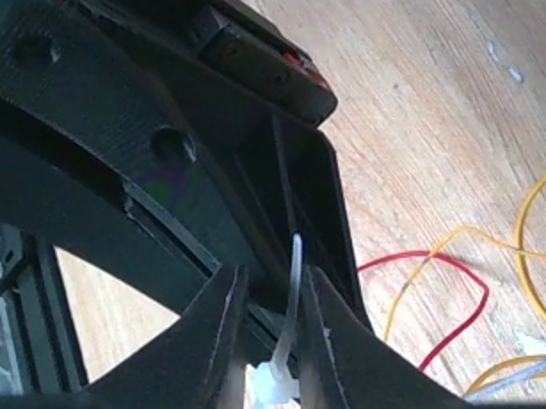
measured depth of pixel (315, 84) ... 19cm
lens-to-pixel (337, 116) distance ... 33cm
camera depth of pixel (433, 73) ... 30cm
